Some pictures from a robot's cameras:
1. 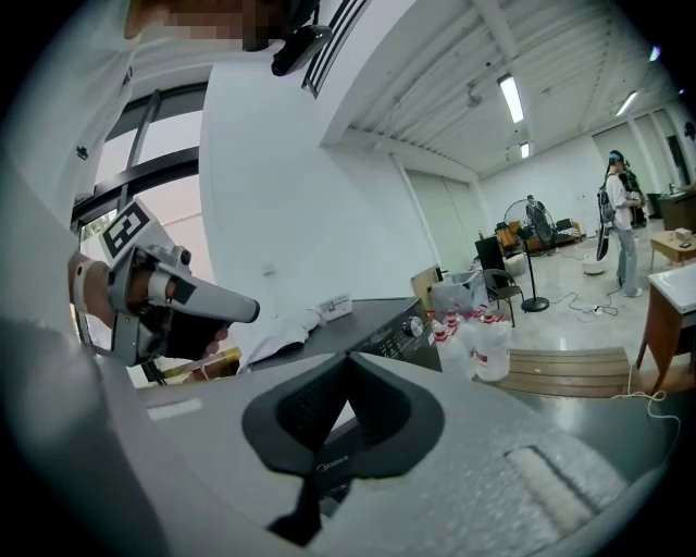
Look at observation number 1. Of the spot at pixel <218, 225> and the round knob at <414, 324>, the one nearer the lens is the round knob at <414, 324>.
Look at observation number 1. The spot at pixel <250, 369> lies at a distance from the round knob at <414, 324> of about 51.4 cm.
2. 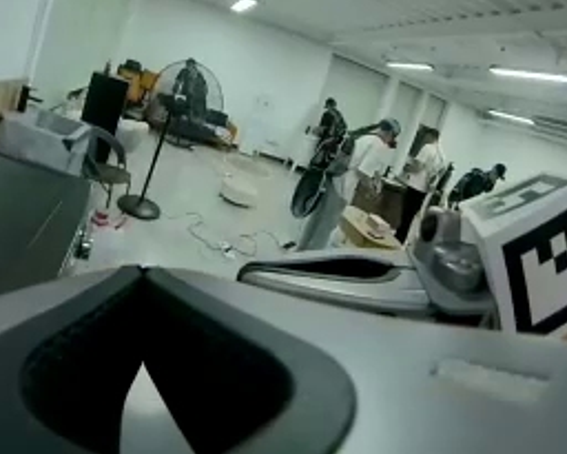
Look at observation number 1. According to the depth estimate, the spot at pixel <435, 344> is 54.3 cm from the camera.
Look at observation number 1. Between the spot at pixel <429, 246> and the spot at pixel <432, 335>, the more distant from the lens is the spot at pixel <429, 246>.
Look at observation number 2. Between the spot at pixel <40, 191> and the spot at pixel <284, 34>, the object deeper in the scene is the spot at pixel <284, 34>.
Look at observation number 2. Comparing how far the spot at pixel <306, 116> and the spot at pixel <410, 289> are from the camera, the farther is the spot at pixel <306, 116>.
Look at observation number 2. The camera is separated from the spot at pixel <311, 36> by 467.4 cm.
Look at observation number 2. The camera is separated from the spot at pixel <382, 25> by 452.0 cm.
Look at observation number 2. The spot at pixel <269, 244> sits 339.6 cm from the camera.
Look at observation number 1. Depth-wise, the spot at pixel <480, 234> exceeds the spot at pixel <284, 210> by 115.7 cm.
